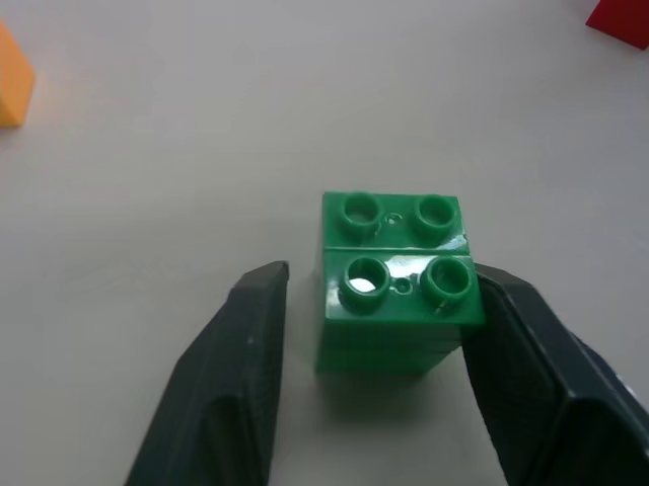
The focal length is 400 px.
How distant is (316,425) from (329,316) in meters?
0.03

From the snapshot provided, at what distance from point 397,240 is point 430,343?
0.074 ft

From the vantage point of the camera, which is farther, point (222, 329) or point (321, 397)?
point (321, 397)

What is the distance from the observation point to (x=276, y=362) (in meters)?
0.08

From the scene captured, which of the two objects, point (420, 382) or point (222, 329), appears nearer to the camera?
point (222, 329)

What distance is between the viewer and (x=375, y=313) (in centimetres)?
7.5

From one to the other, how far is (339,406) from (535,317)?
50 mm

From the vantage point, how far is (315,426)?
0.301ft

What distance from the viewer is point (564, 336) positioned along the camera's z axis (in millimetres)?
65

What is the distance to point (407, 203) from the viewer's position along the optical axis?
0.09m

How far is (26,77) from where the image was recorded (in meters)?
0.15

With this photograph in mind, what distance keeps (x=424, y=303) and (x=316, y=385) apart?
3.8 cm

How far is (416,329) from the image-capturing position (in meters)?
0.08

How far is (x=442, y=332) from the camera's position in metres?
0.08

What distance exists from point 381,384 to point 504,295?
1.56 inches

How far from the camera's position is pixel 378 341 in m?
0.08

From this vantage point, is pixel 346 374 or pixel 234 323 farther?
pixel 346 374

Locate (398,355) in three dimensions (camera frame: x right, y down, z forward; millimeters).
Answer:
(16, 24, 86)

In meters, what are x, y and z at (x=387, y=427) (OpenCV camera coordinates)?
(0.015, 0.043, 0.092)

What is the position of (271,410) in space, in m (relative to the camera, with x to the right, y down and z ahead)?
(-0.010, 0.032, 0.077)
